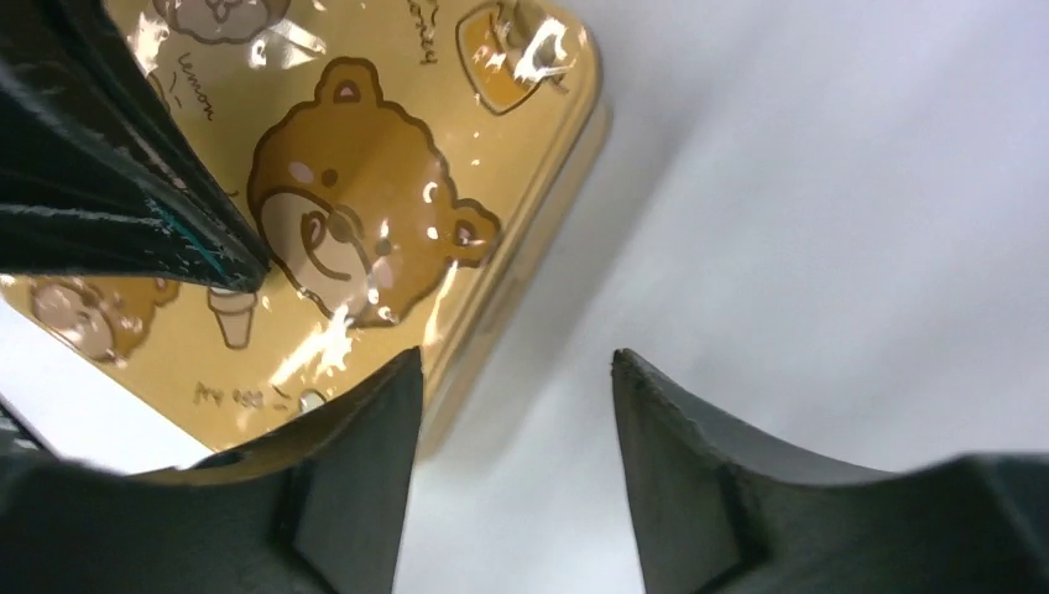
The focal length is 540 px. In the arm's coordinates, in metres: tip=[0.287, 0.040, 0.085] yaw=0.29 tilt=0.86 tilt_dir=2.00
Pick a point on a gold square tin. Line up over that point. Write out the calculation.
Gold square tin: pixel (391, 123)
Going straight down, the gripper lands at: (545, 333)
Error right in the picture ≈ -0.041 m
Error up in the picture ≈ 0.071 m
Picture right, in the arm's axes = (cos(yaw), sin(yaw)) = (cos(0.29), sin(0.29)) = (0.958, 0.286)
Picture up, in the arm's axes = (-sin(yaw), cos(yaw)) = (-0.286, 0.958)
Move = error right * picture right + error up * picture up = -0.041 * (0.958, 0.286) + 0.071 * (-0.286, 0.958) = (-0.060, 0.056) m
Goal = tip + move = (0.287, 0.040) + (-0.060, 0.056) = (0.227, 0.096) m
Length of the move = sqrt((-0.060)^2 + 0.056^2) = 0.082 m
Lined up before the move (within 0.02 m)? 0.082 >= 0.02, so no
